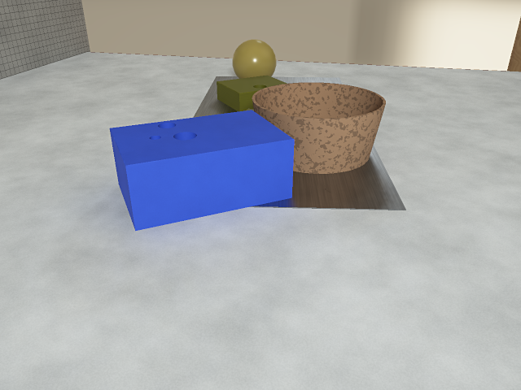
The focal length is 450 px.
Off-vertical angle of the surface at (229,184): 0 degrees
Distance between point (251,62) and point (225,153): 364 mm
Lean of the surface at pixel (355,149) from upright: 9 degrees
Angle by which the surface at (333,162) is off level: 81 degrees
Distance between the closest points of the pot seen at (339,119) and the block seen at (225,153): 5 mm
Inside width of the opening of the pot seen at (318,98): 120 mm
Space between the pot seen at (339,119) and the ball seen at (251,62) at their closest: 186 mm
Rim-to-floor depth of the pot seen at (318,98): 51 mm
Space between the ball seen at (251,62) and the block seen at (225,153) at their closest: 266 mm
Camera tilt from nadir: 62 degrees
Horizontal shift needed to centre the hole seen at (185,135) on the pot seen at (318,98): 147 mm
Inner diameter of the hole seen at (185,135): 18 mm
